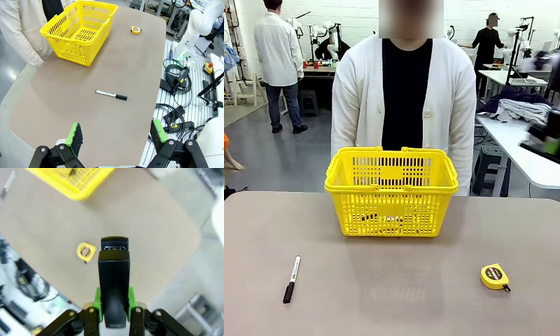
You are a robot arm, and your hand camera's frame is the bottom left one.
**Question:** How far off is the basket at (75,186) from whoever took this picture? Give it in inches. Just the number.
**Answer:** 16.0

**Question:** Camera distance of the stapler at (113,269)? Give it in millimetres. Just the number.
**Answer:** 113

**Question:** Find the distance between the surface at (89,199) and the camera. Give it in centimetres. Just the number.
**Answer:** 45.0

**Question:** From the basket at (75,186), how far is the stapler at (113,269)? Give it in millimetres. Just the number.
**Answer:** 400

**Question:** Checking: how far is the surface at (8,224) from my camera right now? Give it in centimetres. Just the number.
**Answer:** 47.9

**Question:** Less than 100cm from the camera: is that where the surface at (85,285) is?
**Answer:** Yes.

